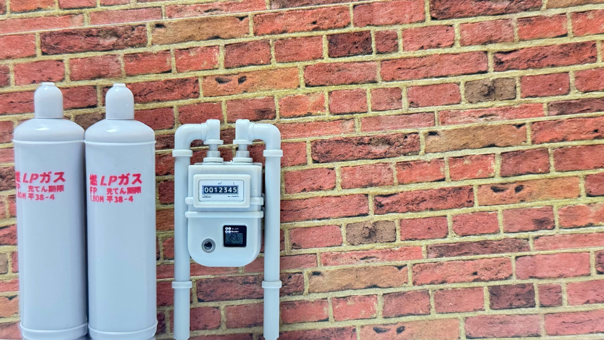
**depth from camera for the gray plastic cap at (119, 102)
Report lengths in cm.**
19.7 cm

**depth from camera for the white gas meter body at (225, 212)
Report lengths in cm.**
20.4 cm

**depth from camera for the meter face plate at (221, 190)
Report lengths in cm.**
20.2 cm

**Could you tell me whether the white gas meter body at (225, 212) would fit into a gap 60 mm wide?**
Yes

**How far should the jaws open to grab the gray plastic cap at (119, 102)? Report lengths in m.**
0.009 m

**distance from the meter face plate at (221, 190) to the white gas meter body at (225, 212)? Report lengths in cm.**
0.8 cm

